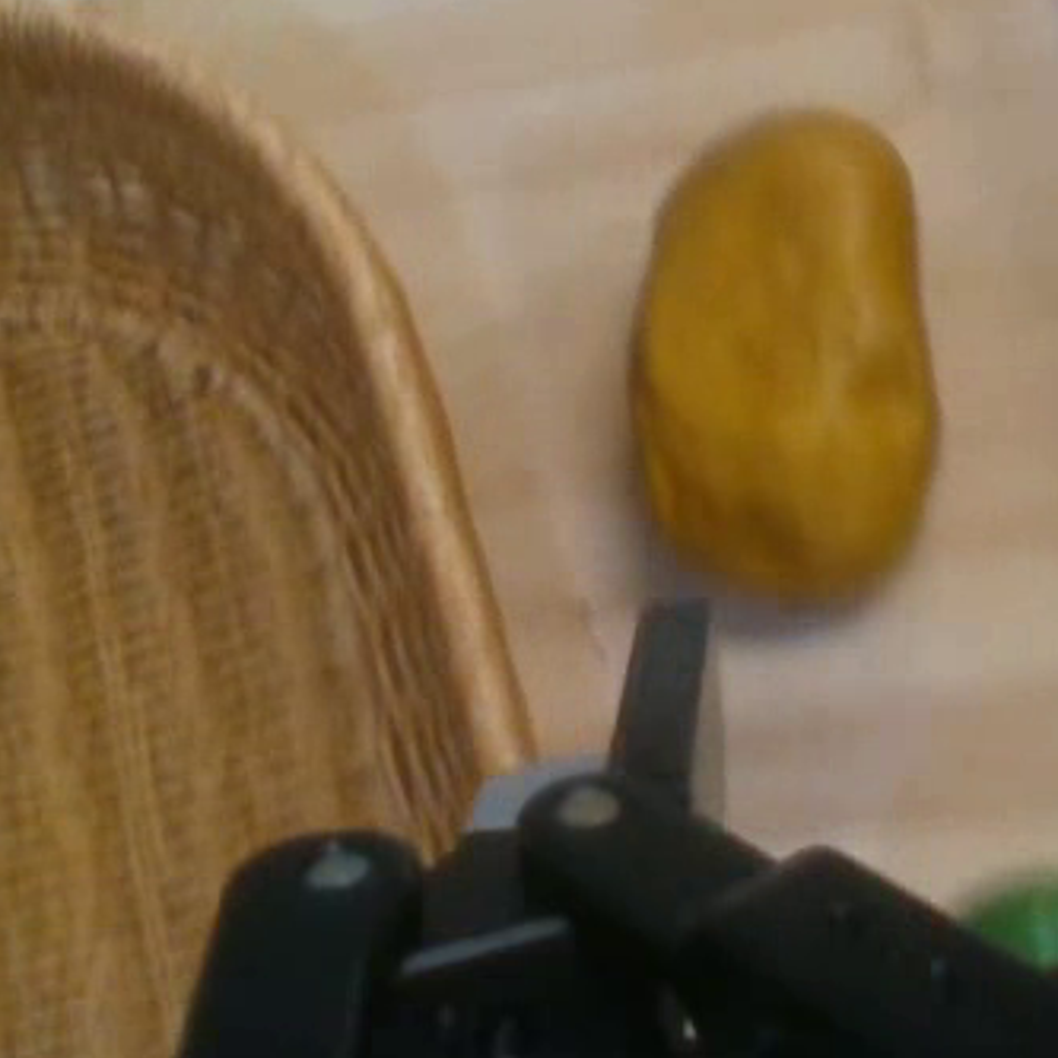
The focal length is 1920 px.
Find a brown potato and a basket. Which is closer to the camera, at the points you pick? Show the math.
Brown potato: pixel (783, 357), depth ≈ 35.5 cm
Basket: pixel (49, 509), depth ≈ 41.6 cm
Depths: 35.5 < 41.6
Closer to the camera: brown potato
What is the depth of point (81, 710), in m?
0.40
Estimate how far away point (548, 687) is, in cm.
39.6
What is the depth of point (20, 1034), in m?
0.38
